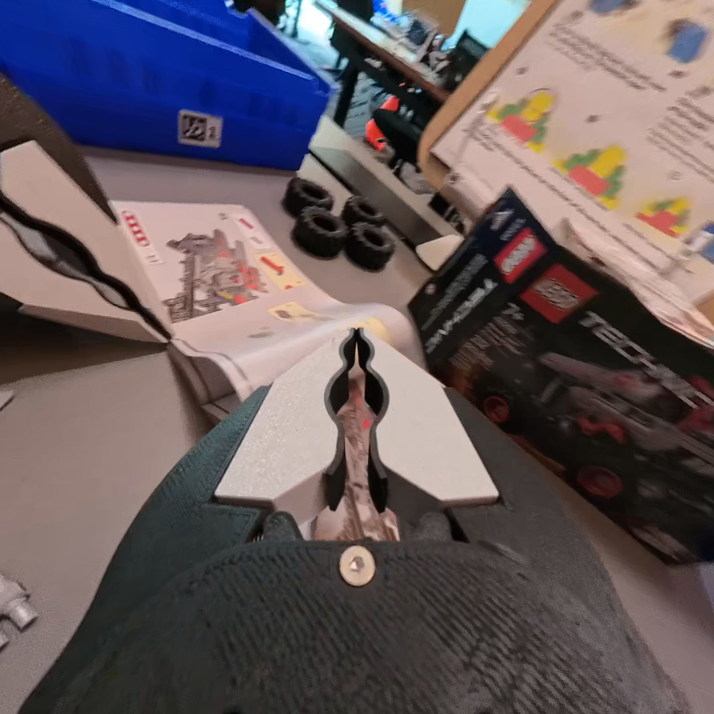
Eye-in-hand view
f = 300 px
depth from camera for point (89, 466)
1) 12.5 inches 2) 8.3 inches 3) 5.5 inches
3
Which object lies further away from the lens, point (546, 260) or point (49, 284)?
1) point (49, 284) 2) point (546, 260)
2
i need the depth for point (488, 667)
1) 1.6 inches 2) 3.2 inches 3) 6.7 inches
1
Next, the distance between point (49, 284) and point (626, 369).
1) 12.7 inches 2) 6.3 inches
1
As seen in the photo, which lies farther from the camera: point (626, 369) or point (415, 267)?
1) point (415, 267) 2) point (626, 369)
1
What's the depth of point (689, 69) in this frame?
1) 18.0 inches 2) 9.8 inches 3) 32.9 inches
2
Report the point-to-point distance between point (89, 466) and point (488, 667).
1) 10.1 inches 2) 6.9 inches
2
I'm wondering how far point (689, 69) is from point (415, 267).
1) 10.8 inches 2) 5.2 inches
1
